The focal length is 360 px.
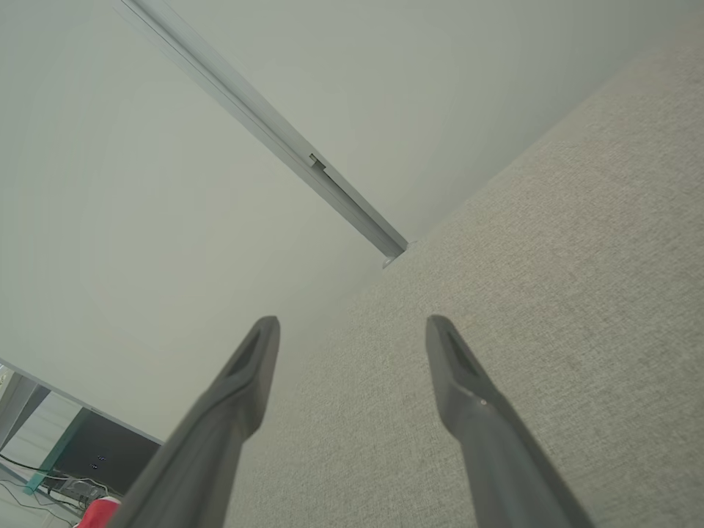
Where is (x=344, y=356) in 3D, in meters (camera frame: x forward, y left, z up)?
(0.365, 0.008, -0.095)

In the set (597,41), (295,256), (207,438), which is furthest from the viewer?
(295,256)

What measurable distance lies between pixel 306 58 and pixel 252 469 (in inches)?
23.73

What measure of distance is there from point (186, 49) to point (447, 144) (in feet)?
1.550

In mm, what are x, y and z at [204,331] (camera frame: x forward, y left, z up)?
(896, 371, -171)

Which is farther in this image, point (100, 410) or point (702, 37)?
point (100, 410)

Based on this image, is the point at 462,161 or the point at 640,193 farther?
the point at 462,161

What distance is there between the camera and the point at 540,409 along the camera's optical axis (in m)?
0.182

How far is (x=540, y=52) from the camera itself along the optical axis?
588 mm

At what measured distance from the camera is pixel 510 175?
0.394m

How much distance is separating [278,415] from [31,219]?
75.4 centimetres

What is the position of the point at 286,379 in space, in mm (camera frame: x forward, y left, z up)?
(438, 81, -143)

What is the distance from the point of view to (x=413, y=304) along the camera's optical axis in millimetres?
337

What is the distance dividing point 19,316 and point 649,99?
123.6 centimetres

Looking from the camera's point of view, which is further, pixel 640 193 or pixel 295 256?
pixel 295 256

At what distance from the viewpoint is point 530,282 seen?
0.246 meters

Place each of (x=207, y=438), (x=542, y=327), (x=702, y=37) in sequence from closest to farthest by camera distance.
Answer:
(x=207, y=438) < (x=542, y=327) < (x=702, y=37)

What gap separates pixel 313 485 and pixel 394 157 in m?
0.565

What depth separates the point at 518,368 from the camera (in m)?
0.207

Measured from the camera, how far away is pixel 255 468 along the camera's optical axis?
1.122 feet

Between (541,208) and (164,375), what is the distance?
1.006 meters

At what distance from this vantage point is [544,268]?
0.247 metres

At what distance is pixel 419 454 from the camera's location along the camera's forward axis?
21.5 centimetres
